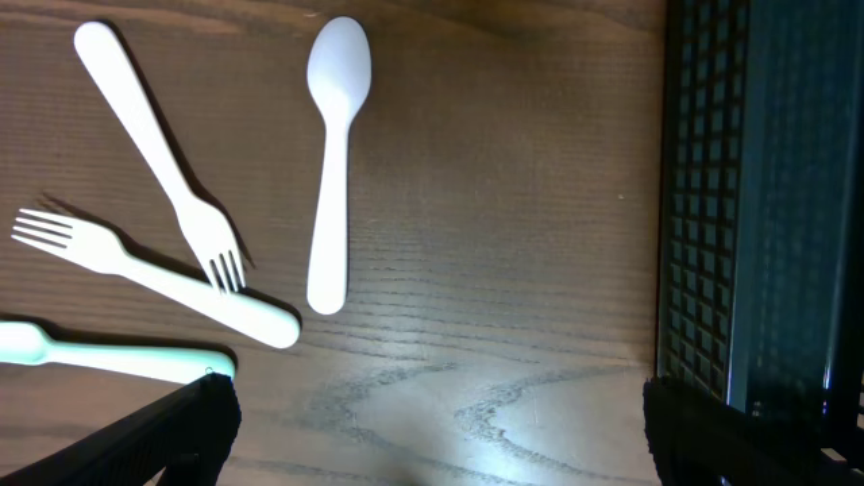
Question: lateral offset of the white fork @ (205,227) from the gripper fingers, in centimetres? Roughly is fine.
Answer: left 13

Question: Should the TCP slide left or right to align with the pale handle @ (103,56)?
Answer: left

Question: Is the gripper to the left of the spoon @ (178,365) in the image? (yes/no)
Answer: no

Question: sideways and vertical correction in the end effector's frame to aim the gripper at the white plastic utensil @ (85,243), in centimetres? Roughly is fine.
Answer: left 20, then down 4

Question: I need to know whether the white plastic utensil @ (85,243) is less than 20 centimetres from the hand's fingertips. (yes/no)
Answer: no

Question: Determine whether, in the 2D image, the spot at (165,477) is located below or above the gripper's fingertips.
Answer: below

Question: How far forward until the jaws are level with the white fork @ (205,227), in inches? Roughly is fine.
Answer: 6

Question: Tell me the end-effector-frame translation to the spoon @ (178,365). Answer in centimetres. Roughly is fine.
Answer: left 15, then down 10, then forward 13

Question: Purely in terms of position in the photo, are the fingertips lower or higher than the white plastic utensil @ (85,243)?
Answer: lower

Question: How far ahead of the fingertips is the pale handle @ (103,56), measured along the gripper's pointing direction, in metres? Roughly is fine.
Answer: 0.18

